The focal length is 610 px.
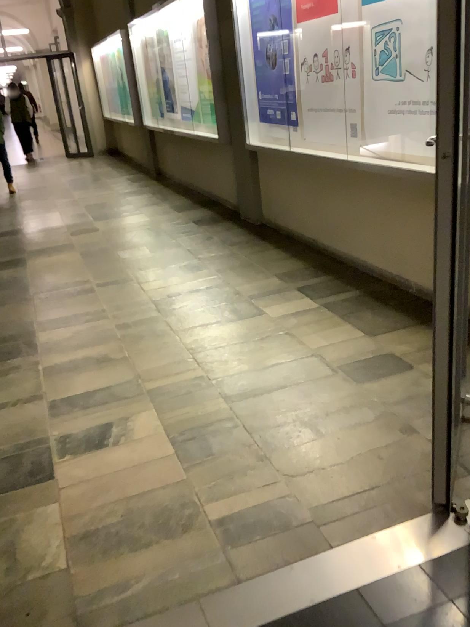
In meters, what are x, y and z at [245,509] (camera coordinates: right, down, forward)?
(0.04, 0.65, 2.03)

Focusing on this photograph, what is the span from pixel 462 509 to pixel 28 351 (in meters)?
2.57

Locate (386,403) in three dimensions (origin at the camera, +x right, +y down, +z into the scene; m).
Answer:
(0.64, 0.38, 2.56)

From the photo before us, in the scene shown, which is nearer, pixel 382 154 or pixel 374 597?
pixel 374 597

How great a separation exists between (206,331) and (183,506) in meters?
1.54

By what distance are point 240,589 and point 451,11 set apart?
1612mm

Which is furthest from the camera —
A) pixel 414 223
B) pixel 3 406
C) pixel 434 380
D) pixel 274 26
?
pixel 274 26

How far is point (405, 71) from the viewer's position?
3.25 metres

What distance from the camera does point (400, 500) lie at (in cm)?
199

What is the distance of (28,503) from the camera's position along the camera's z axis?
2200mm

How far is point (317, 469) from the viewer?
2.20 m

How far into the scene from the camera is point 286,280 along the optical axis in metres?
4.28

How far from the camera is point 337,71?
13.0 feet

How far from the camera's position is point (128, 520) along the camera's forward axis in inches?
80.7

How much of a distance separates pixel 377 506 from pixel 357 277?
241 centimetres

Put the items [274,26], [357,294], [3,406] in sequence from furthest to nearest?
[274,26]
[357,294]
[3,406]

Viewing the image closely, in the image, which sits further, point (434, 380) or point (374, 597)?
point (434, 380)

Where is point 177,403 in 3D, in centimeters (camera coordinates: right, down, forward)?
(-26, 41, 278)

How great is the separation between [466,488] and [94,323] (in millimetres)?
2591

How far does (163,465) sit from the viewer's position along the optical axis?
233cm

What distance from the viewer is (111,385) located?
302 centimetres

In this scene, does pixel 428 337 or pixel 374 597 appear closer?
pixel 374 597

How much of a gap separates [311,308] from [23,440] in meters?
1.85
